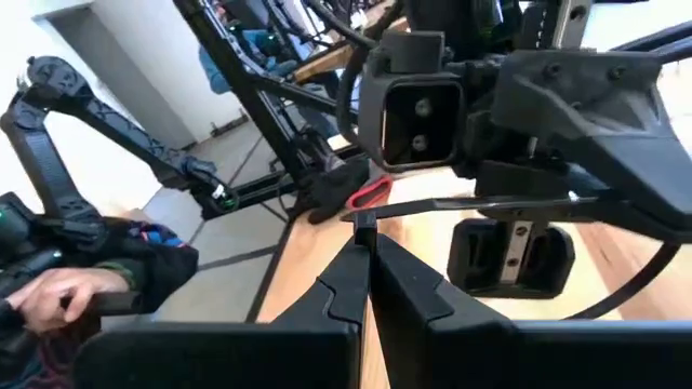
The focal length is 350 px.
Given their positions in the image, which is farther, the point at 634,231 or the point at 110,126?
the point at 110,126

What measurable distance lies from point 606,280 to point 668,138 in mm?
231

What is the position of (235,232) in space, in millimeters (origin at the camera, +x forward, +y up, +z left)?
(2515, -287, 776)

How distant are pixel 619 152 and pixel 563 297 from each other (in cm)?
23.8

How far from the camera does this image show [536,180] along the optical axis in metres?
0.140

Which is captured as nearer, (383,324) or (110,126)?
(383,324)

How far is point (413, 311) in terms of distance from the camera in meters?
0.064

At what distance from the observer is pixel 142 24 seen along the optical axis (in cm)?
398.2

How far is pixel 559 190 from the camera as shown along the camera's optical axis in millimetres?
132

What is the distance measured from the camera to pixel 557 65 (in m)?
0.134

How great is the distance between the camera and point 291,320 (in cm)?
5.7

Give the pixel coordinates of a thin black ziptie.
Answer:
[487, 202]

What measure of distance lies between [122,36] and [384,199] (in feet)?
15.742

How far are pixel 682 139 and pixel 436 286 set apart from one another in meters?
0.459

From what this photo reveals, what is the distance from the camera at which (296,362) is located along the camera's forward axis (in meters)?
0.035

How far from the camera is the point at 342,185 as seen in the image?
0.579 metres

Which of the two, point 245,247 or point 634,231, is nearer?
point 634,231

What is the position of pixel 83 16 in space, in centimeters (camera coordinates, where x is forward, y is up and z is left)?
(394.9, 200.1, 295.2)
